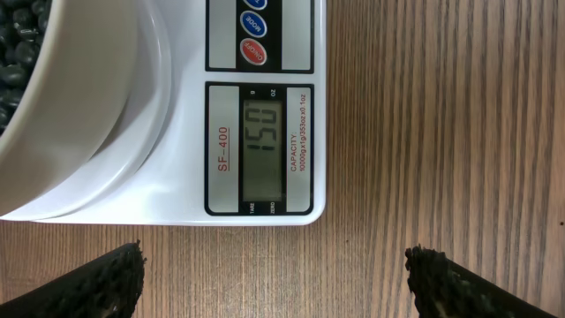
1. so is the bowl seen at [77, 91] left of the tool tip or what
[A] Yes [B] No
A
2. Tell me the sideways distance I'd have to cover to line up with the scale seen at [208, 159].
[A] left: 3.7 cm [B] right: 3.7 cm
A
